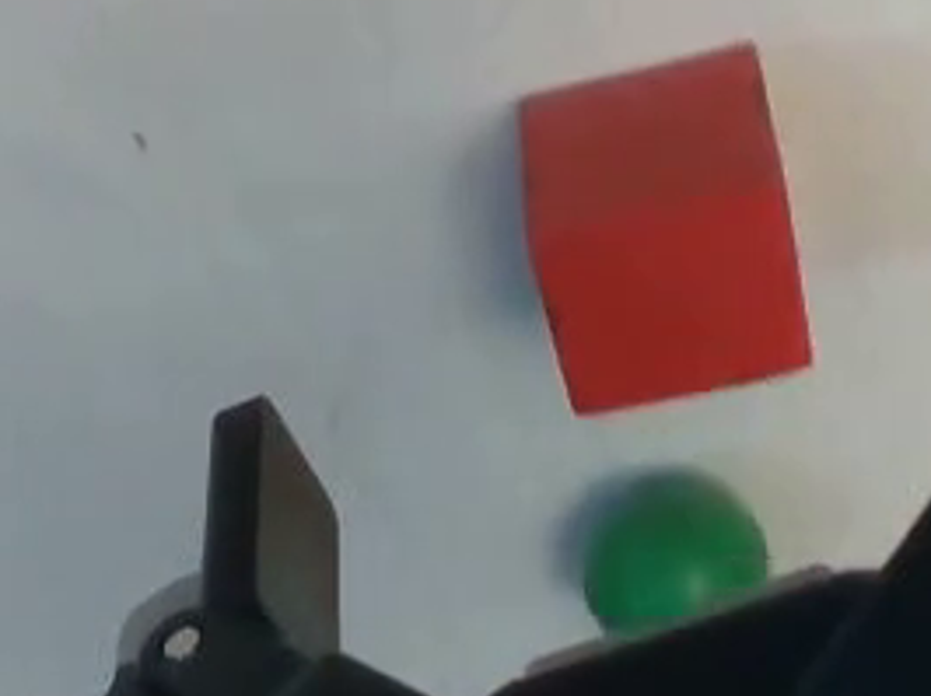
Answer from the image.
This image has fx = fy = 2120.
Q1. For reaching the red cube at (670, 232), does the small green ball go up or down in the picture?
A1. Up

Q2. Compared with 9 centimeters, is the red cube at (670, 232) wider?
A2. No

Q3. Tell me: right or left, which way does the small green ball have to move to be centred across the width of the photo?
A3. Left

